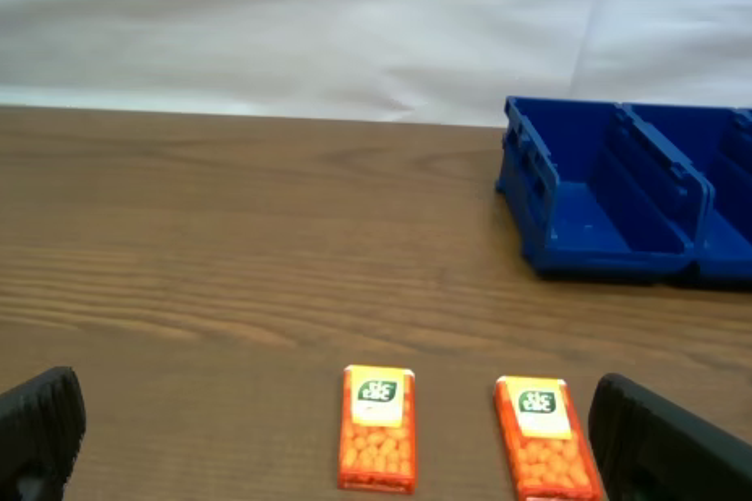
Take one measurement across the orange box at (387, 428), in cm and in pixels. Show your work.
True span ~ 3.6 cm
Endpoints: (343, 427), (414, 430)
Apparent span = sqrt((414 - 343)**2 + (430 - 427)**2) = 71 px
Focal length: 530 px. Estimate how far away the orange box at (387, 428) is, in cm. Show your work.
Depth = focal length * true span / apparent span = 530 * 3.6 / 71 = 26.9 cm
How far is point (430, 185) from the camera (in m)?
0.49
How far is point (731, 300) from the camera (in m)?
0.36
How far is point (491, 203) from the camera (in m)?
0.47
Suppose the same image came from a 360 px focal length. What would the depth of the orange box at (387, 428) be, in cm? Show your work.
Depth = focal length * true span / apparent span = 360 * 3.6 / 71 = 18.3 cm
